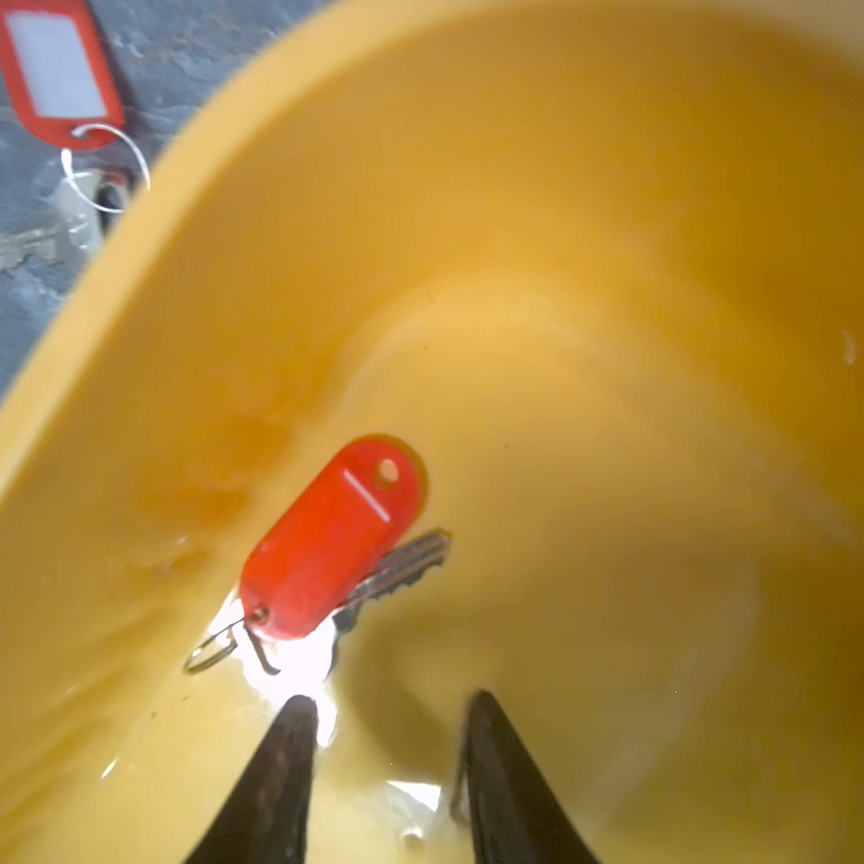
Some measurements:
Q1. Report fingertip-to-red key at column 60, row 85 range. No need to be exact. Answer in a sentence.
A1. From the end effector fingertips to the red key at column 60, row 85 it is 0.15 meters.

Q2. whats the distance gripper tips -> the red-tagged key at column 353, row 511
No need to be exact. Answer in a sentence.
A2. Measured from the fingertips, the red-tagged key at column 353, row 511 is 0.04 meters away.

